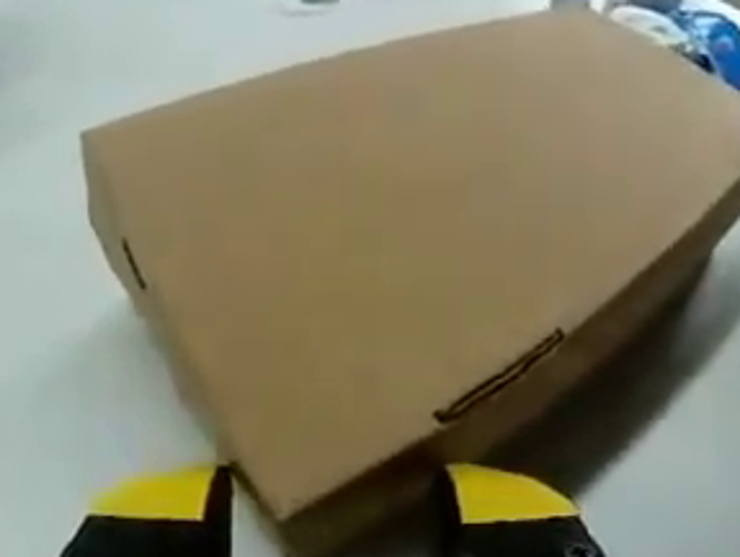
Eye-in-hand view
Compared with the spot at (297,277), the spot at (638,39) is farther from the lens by 11.7 centimeters.
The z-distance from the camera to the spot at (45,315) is 22.7 centimeters.
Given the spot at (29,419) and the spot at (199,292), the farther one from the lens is the spot at (29,419).
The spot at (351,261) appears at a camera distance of 13.4 centimeters.
